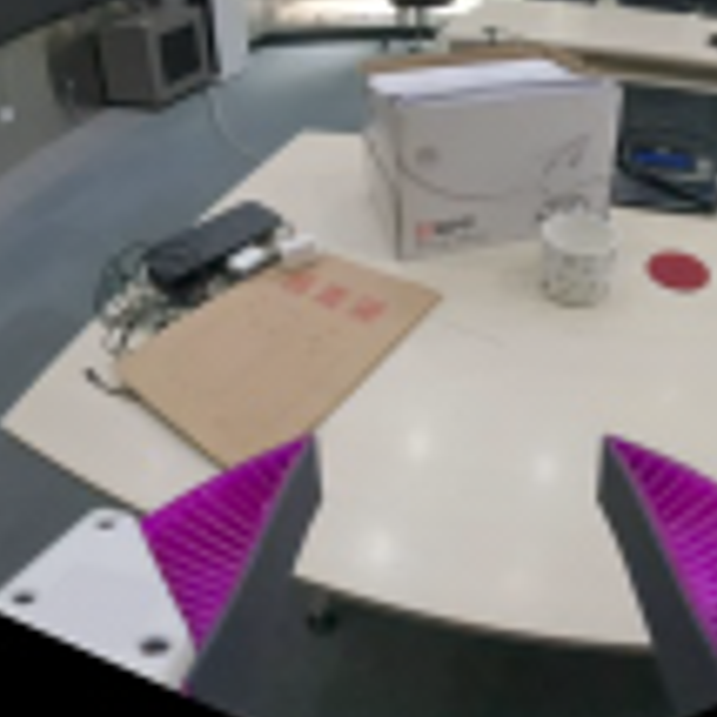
How much distance lies between the point at (324,10) and the point at (3,264), point to point? (in millimetres) Use a full sentence.
Answer:
As the crow flies, the point at (324,10) to the point at (3,264) is 3931 mm.
Depth of the point at (392,345) from the viewer? (in millimetres) Use a full sentence.
Answer:
From where the picture was taken, the point at (392,345) is about 659 mm away.
Is the point at (599,680) more remote from the camera than the point at (3,264)?
Answer:
No
Distance to the point at (324,10) exceeds distance to the point at (459,606) by how much? (in millimetres) Use a full sentence.
Answer:
Subtracting the depth of the point at (459,606) from that of the point at (324,10) gives 4320 mm.
I'd like to know the distance between the point at (459,606) and the point at (398,190). (in millimetres) Use a full sentence.
Answer:
Measured point to point, the point at (459,606) and the point at (398,190) are 488 mm apart.
how far apart the point at (599,680) and the point at (150,197)
(in millimetres) Use a full sentence.
Answer:
The actual distance between the point at (599,680) and the point at (150,197) is close to 2678 mm.
I'd like the distance from the camera to the point at (398,190). (in millimetres) Use a full sentence.
Answer:
The point at (398,190) lies at roughly 701 mm from the camera.
